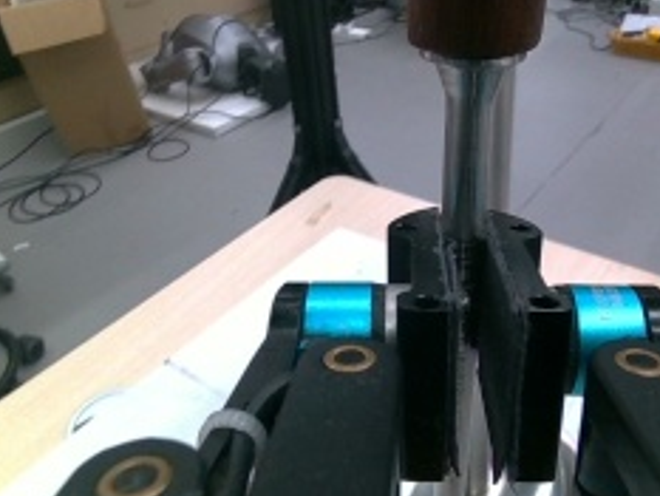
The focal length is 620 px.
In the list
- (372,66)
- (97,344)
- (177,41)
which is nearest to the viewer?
(97,344)

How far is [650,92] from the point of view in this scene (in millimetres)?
2220

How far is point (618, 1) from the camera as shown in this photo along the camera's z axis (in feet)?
10.45

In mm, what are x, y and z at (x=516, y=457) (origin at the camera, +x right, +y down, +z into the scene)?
(25, 28, 79)

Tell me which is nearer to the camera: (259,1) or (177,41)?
(177,41)

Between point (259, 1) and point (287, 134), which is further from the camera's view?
point (259, 1)

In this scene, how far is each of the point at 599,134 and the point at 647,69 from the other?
68.8cm

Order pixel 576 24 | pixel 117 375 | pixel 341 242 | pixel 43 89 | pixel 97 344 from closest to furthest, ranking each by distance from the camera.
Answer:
1. pixel 117 375
2. pixel 97 344
3. pixel 341 242
4. pixel 43 89
5. pixel 576 24

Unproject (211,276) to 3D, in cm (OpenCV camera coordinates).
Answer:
(-10.1, 2.4, 55.0)

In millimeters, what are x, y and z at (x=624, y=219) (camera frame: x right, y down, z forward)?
(803, -77, 1592)

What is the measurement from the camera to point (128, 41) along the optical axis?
106.03 inches

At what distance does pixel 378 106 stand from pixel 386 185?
58.3cm

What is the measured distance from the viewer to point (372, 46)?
9.498ft

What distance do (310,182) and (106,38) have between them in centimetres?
98.9

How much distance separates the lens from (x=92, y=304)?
152.9 centimetres

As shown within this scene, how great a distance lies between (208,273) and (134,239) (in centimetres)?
126.1

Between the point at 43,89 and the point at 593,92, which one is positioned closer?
the point at 43,89

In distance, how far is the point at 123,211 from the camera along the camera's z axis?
6.122ft

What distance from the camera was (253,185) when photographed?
1.91m

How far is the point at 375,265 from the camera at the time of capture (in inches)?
20.25

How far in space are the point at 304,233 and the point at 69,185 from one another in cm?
165.1

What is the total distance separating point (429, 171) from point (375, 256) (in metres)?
1.44

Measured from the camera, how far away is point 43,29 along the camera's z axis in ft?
6.04
